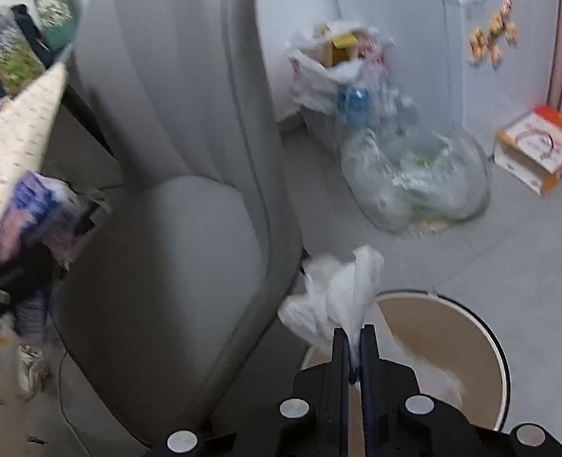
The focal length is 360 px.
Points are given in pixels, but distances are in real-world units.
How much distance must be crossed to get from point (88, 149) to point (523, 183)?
139.9cm

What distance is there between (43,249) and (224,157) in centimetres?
43.4

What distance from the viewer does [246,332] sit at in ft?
1.473

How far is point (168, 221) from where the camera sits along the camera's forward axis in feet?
1.968

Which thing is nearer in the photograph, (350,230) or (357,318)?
(357,318)

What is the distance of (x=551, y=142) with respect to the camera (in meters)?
0.811

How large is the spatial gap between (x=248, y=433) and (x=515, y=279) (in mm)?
892

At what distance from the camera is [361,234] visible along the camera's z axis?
3.221 ft

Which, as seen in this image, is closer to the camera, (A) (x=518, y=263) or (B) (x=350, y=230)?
(A) (x=518, y=263)

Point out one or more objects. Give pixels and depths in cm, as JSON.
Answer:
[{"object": "blurred packet", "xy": [34, 216], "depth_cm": 12.8}, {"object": "orange box", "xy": [541, 145], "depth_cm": 81.8}, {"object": "bin", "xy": [464, 334], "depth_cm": 38.7}, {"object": "crumpled white tissue", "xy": [341, 293], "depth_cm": 12.7}]

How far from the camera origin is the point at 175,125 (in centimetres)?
58.8

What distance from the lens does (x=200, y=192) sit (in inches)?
24.22

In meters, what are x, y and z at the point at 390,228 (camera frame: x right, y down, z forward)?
(0.288, -0.001, 0.930)

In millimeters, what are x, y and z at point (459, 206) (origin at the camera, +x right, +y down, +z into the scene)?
(416, -56, 776)

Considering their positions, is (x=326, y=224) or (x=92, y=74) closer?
(x=92, y=74)

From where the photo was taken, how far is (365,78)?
0.880 meters

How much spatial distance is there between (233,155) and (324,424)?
334mm

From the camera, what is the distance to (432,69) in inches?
31.37
